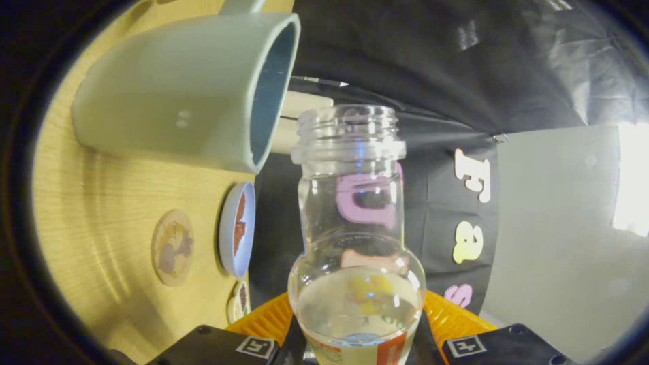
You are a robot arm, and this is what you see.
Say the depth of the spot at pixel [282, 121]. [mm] 391mm
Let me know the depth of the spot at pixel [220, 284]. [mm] 322mm
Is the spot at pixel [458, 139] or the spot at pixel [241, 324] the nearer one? The spot at pixel [241, 324]
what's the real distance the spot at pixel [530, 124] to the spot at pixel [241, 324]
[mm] 1579mm
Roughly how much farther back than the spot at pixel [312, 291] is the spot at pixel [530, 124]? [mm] 798mm
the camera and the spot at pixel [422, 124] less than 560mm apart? No
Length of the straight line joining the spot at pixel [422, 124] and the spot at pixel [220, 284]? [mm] 1219mm
